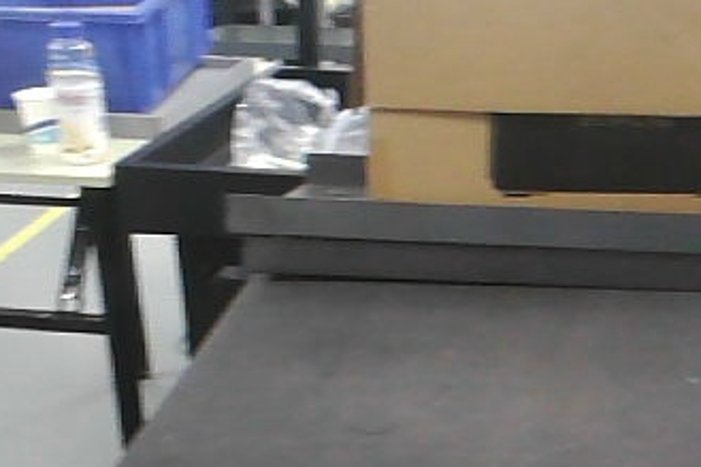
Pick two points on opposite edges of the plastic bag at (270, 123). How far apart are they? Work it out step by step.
Actual size ≈ 12.3 cm
Edges: (233, 119), (322, 129)
Apparent size = √((322 − 233)² + (129 − 119)²) = 90 px
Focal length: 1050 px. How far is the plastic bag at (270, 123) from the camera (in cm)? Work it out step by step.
Depth = focal length × actual size / apparent size = 1050 × 12.3 / 90 = 143.5 cm
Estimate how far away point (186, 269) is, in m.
1.483
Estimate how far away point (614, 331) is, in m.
0.901
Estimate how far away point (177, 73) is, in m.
1.689
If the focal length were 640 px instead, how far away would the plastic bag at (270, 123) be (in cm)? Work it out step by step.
Depth = focal length × actual size / apparent size = 640 × 12.3 / 90 = 87.5 cm
